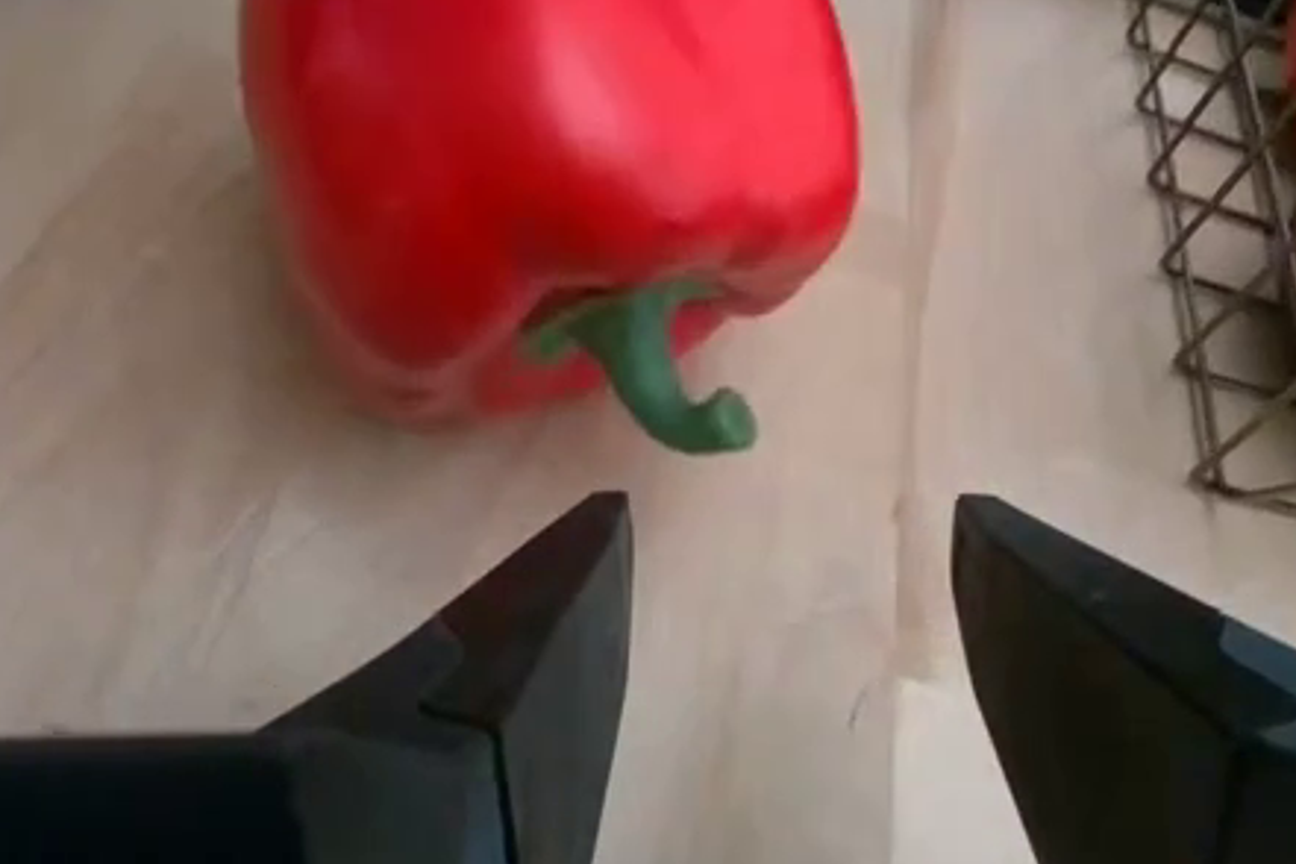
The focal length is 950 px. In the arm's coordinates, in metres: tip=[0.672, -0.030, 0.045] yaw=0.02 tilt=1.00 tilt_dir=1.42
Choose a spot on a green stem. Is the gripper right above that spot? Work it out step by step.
Green stem: at (639, 371)
Going straight down, the gripper lands at: (713, 641)
Error right in the picture ≈ -0.020 m
Error up in the picture ≈ 0.017 m
Picture right, in the arm's axes = (cos(yaw), sin(yaw)) = (cos(0.02), sin(0.02)) = (1.000, 0.020)
Picture up, in the arm's axes = (-sin(yaw), cos(yaw)) = (-0.020, 1.000)
Move = error right * picture right + error up * picture up = -0.020 * (1.000, 0.020) + 0.017 * (-0.020, 1.000) = (-0.020, 0.017) m
Target = tip + move = (0.672, -0.030) + (-0.020, 0.017) = (0.652, -0.013) m
Distance to move = sqrt((-0.020)^2 + 0.017^2) = 0.026 m
Lined up (within 0.02 m)? 0.026 >= 0.02, so no
